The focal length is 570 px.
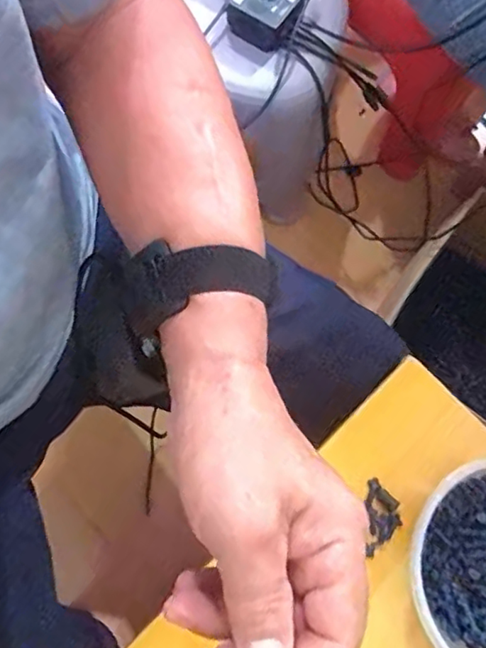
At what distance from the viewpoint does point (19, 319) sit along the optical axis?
307mm

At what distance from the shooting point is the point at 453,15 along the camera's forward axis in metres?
0.695

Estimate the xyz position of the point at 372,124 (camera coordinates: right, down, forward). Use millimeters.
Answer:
(241, -374, 1050)

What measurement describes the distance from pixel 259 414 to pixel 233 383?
0.66 inches

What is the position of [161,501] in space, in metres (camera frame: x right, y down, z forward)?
(-0.126, 0.269, 0.886)

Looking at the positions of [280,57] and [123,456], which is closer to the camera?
[280,57]

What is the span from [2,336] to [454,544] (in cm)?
32.6

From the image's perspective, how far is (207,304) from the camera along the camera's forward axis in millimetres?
251

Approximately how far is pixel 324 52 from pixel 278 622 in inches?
29.95

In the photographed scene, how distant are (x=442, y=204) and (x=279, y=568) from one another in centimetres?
95.5

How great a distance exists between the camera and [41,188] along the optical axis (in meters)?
0.289

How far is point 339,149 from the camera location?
3.443 feet

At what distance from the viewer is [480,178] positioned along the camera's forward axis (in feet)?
3.347

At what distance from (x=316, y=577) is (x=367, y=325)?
29.0cm

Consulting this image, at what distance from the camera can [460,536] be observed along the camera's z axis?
0.405 meters

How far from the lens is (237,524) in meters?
0.211

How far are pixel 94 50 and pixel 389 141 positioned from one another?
2.908 feet

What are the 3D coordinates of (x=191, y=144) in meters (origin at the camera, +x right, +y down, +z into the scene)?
(-0.025, -0.086, 0.267)

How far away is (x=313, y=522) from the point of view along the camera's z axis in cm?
21.7
